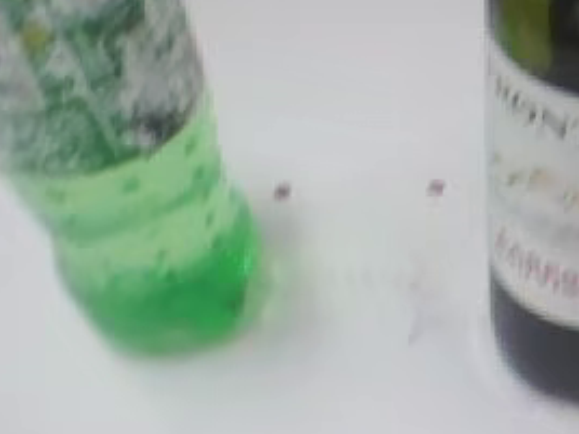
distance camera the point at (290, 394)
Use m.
Close to 0.340 m.
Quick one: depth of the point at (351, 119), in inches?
About 17.1 in from the camera.
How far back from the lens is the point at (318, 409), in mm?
Its depth is about 335 mm.
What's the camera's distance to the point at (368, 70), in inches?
Around 17.9 in.
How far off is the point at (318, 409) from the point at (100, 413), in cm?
Straight line: 7.0 cm.
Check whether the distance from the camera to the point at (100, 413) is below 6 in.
nope
